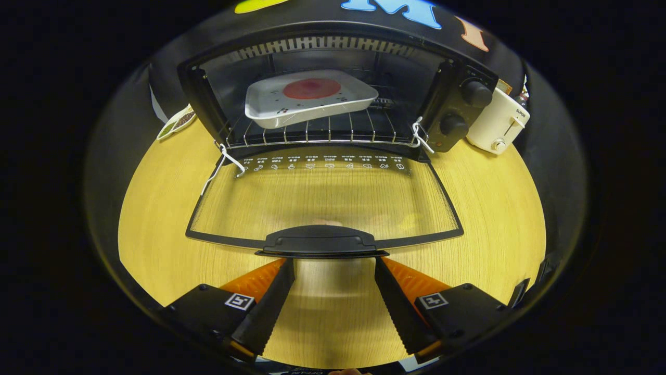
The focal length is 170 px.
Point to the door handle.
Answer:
(319, 242)

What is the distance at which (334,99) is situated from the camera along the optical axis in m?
0.159

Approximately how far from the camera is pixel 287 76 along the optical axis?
0.606 feet

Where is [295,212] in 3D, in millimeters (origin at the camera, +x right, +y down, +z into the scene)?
(-44, 26, 170)

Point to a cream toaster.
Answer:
(497,127)

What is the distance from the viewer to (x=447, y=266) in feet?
0.452

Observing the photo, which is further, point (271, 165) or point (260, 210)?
point (271, 165)

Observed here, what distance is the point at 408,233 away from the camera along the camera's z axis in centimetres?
16.2

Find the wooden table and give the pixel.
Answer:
(494, 219)

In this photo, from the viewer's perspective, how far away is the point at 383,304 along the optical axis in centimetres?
11.7

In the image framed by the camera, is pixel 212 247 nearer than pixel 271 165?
Yes

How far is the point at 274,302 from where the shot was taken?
0.258 feet

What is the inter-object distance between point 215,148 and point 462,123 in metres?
0.364

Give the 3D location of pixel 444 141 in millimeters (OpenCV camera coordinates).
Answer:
(147, -76, 186)

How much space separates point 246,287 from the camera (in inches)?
3.14

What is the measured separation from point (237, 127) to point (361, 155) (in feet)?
0.562

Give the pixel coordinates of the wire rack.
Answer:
(312, 133)

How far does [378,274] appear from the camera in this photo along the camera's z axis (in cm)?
12.7

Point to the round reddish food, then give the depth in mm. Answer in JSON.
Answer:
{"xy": [312, 88], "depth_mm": 172}

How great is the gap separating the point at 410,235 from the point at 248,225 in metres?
0.172

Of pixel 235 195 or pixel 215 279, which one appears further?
pixel 235 195

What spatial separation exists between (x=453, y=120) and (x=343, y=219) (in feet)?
0.600
